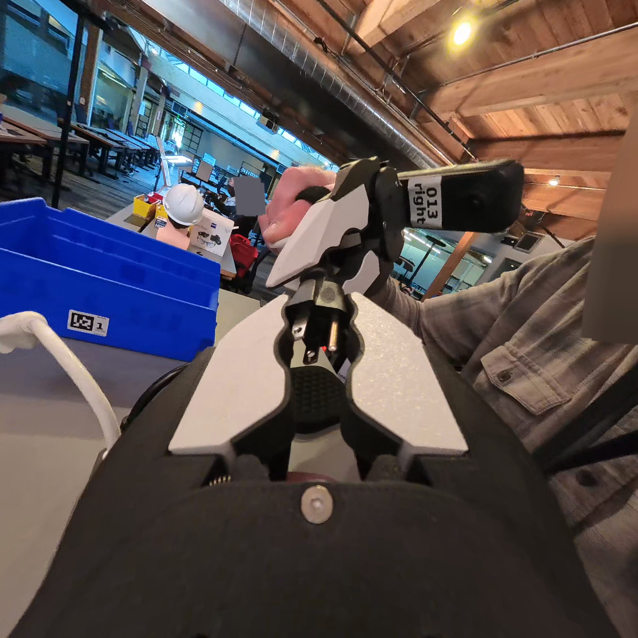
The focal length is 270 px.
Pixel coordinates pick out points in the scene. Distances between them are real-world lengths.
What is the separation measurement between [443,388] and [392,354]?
0.018m

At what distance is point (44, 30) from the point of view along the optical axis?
4.284 metres

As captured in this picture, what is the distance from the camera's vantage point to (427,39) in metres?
2.838

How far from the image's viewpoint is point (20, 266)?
28.2 cm

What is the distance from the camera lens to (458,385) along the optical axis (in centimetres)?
7.8

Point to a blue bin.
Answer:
(103, 276)

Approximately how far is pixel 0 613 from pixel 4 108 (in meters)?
5.193

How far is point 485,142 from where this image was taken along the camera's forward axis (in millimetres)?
3962

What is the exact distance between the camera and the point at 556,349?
297 millimetres

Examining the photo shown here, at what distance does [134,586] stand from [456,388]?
7.9cm

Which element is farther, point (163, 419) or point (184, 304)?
point (184, 304)

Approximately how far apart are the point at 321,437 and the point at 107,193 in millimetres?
5875

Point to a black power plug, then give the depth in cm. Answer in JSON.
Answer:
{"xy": [316, 303], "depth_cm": 11.4}

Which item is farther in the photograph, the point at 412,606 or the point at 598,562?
the point at 598,562

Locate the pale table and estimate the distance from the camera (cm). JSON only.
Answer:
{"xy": [45, 449], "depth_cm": 23.2}

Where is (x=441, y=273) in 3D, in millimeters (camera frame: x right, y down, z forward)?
(2240, -838, 4910)

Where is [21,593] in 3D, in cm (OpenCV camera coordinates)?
(-18.3, 16.9, 16.4)

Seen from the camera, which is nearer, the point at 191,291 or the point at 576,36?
the point at 191,291

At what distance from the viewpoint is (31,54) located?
4262 mm

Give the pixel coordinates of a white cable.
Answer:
(79, 372)

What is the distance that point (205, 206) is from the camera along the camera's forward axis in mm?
2389
